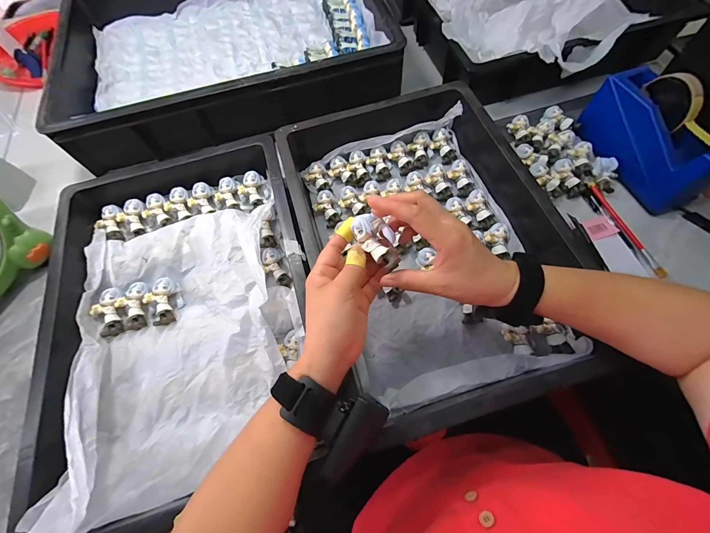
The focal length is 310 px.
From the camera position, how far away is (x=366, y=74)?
54.3cm

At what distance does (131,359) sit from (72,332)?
70mm

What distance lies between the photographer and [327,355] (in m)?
0.252

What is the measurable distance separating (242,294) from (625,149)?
0.565 m

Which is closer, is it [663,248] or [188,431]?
[188,431]

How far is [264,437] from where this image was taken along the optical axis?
0.243 m

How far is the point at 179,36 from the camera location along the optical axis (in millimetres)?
620

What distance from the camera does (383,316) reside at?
0.414m

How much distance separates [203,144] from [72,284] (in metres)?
0.302

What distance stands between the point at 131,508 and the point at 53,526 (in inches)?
2.20

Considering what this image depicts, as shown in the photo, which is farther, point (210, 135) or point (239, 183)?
point (210, 135)

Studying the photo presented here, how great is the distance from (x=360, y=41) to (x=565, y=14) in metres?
0.337

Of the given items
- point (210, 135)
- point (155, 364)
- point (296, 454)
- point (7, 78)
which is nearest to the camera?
point (296, 454)

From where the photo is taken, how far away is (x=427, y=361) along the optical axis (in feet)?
1.261

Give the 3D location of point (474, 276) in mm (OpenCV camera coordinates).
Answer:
(104, 9, 265)

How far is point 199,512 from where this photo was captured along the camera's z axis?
222 mm

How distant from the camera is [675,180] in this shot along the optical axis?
0.395m

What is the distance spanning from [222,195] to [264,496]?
0.388 meters

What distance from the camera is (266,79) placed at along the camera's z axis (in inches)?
18.45

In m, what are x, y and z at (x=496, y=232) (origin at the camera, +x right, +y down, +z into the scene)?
(0.198, -0.048, 0.428)

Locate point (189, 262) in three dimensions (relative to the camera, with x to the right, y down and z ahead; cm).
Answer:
(-22.9, -0.5, 42.3)

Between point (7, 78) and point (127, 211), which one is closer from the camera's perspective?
point (127, 211)

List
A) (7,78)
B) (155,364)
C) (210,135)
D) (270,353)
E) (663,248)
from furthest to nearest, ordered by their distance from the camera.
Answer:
(7,78) > (210,135) > (663,248) > (155,364) > (270,353)
